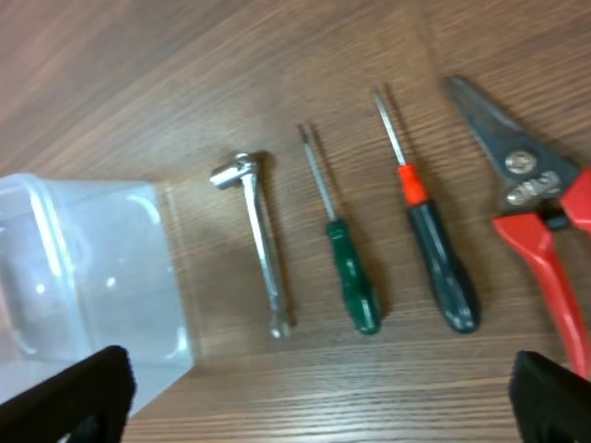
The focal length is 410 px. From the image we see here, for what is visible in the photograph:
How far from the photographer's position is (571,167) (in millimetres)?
184

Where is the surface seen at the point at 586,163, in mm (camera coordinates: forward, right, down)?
(189, 144, -29)

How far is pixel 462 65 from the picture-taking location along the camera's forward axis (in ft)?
0.690

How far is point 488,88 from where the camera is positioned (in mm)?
206

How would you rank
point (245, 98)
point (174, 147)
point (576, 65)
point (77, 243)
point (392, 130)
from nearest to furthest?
point (576, 65)
point (392, 130)
point (77, 243)
point (245, 98)
point (174, 147)

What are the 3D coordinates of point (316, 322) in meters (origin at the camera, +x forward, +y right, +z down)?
(0.280, 0.015, 0.070)

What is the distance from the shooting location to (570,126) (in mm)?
190

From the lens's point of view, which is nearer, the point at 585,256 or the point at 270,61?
the point at 585,256

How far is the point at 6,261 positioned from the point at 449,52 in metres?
0.466

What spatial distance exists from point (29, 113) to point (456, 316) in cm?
42.5

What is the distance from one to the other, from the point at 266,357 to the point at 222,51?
22.5 cm

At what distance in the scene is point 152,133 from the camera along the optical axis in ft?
1.080

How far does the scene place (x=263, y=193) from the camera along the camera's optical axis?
28.5cm

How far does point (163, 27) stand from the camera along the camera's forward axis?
1.006 ft

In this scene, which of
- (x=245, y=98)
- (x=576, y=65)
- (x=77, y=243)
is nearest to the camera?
(x=576, y=65)

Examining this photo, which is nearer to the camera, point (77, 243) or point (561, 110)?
point (561, 110)

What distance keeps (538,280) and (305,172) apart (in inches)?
5.89

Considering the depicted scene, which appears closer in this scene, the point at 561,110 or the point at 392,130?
the point at 561,110

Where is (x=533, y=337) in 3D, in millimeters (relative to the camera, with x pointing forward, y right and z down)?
(213, 131, 64)

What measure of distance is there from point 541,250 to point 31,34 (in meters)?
0.453

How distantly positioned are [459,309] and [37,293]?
1.354ft

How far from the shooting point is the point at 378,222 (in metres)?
0.247

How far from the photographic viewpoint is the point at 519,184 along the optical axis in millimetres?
195
